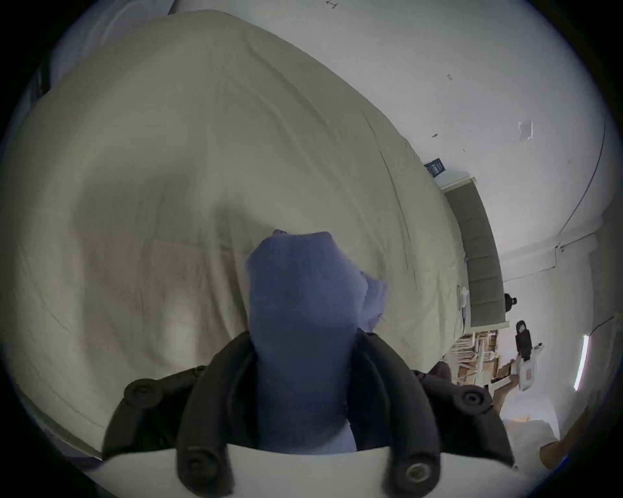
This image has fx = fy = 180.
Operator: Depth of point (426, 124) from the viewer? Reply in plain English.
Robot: It's roughly 79.9 cm from the lens.
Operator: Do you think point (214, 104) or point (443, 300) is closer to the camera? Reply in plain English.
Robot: The closer one is point (214, 104).
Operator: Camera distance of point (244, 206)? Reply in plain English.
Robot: 17.2 cm from the camera.
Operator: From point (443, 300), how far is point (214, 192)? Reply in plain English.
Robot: Looks like 75.0 cm.
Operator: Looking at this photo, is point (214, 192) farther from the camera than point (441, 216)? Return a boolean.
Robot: False
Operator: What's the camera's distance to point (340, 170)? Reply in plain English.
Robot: Point (340, 170) sits about 29.2 cm away.
